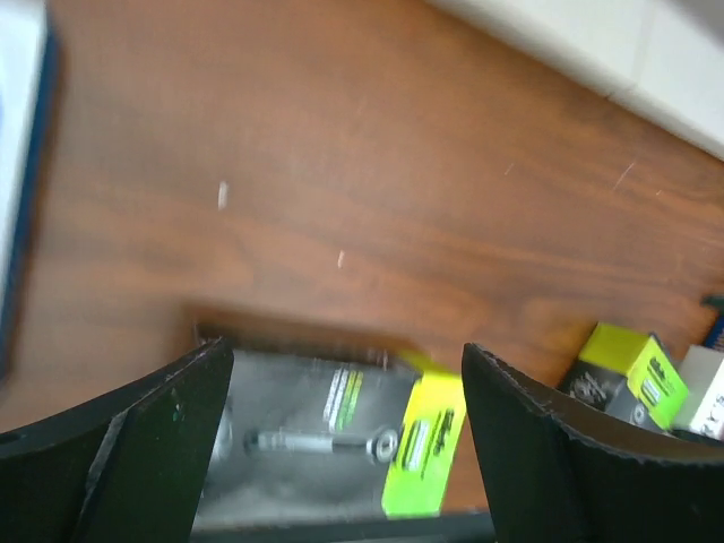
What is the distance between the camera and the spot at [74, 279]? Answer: approximately 23.4 cm
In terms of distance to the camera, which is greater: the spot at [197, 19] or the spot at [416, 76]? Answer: the spot at [416, 76]
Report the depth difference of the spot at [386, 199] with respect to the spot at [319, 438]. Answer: approximately 5.3 cm
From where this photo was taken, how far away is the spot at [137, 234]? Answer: approximately 24.4 cm
